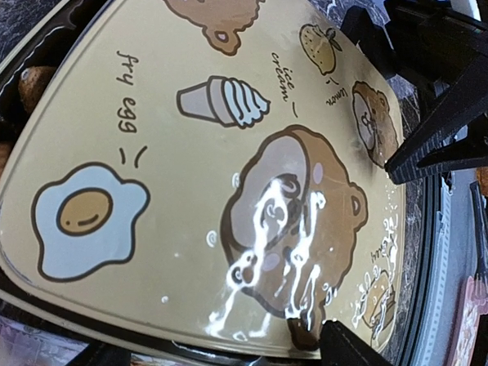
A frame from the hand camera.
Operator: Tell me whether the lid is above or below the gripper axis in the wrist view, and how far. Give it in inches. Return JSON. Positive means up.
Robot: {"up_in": 2.0}
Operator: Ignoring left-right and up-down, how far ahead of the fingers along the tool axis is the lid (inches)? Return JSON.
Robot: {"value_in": 0.6}
